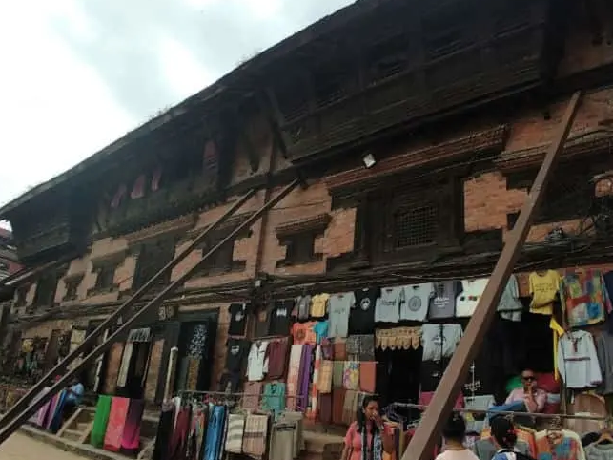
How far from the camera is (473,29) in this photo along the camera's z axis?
10241 millimetres

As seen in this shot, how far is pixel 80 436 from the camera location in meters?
14.3

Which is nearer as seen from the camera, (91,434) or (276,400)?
(276,400)

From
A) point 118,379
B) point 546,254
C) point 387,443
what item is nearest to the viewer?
point 387,443

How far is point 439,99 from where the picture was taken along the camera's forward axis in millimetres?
10596

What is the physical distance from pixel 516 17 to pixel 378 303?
594cm

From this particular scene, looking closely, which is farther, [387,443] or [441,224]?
[441,224]

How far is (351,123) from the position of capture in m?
12.2

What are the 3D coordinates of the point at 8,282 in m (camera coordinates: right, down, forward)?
(-11.53, 2.07, 20.83)

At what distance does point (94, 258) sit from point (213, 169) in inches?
311

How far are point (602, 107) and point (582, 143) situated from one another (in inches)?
30.2

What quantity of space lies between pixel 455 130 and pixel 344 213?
3156mm

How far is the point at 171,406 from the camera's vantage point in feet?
37.2

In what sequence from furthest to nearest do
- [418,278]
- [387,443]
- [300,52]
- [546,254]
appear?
[300,52]
[418,278]
[546,254]
[387,443]

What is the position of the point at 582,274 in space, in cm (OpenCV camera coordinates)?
(430, 69, 804)

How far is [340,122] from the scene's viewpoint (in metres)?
12.5

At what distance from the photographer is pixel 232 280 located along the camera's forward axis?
570 inches

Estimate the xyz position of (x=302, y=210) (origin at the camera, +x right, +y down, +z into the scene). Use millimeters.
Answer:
(-84, -491, 13494)

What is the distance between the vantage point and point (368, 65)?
1191cm

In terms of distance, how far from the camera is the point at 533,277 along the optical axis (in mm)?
8473

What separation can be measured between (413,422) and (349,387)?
6.23 ft

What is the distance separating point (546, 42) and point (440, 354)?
230 inches

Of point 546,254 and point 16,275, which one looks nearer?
point 546,254
